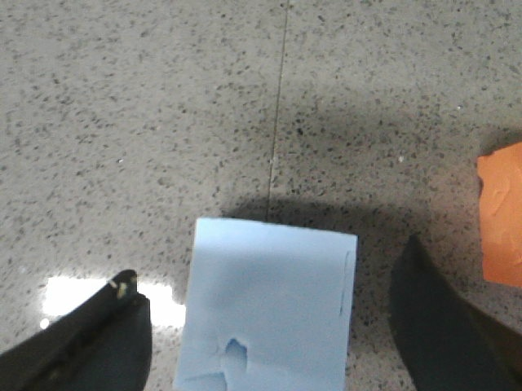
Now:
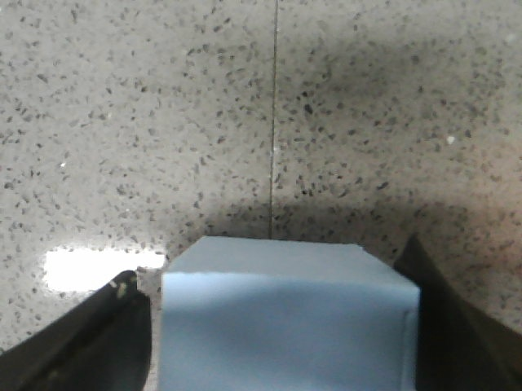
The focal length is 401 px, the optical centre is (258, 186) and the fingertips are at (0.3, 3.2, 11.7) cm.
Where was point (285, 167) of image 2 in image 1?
[280, 171]
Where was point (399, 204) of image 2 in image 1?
[362, 203]
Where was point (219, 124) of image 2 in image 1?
[235, 138]
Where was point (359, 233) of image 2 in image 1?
[331, 223]
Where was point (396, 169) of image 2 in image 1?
[361, 177]
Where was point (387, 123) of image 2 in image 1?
[356, 144]
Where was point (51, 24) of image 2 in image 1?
[124, 62]
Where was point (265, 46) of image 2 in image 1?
[272, 86]
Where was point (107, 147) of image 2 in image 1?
[154, 150]
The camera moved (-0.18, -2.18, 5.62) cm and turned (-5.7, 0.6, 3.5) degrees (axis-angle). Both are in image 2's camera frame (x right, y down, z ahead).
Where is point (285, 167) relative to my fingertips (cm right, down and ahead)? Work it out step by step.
In image 1: (280, 171)
Lens distortion: small
With the camera's turn undone = (280, 171) rotated by (5.7, -0.6, -3.5) degrees = (274, 130)
Shift in y = 130 - 167 = -37 px
Pixels from centre = 130 - 186 = -56 px
Depth = (focal length * move down - pixels from centre * move ahead) / shift = (401 * (-2.18) - (-56) * 5.62) / (-37) = (-874.18 - (-314.72)) / (-37) = -559.46 / (-37) = 15.1 cm
Right of the camera = (x - centre x) * depth / focal length = (285 - 258) * 15.1 / 401 = 1.0 cm
Down from the camera = (y - centre y) * depth / focal length = (167 - 186) * 15.1 / 401 = -0.7 cm
From the fingertips = (right, down, depth) - fingertips = (1.0, -0.7, 15.1) - (0.3, 3.2, 11.7) = (0.7, -3.9, 3.4) cm
Between the fingers? no
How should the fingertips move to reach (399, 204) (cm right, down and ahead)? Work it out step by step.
In image 1: (362, 203)
Lens distortion: small
With the camera's turn undone = (362, 203) rotated by (5.7, -0.6, -3.5) degrees = (357, 157)
Shift in y = 157 - 204 = -47 px
Pixels from centre = 157 - 186 = -29 px
Depth = (focal length * move down - pixels from centre * move ahead) / shift = (401 * (-2.18) - (-29) * 5.62) / (-47) = (-874.18 - (-162.98)) / (-47) = -711.2 / (-47) = 15.1 cm
Right of the camera = (x - centre x) * depth / focal length = (399 - 258) * 15.1 / 401 = 5.3 cm
Down from the camera = (y - centre y) * depth / focal length = (204 - 186) * 15.1 / 401 = 0.7 cm
From the fingertips = (right, down, depth) - fingertips = (5.3, 0.7, 15.1) - (0.3, 3.2, 11.7) = (5.0, -2.5, 3.4) cm
Between the fingers? no
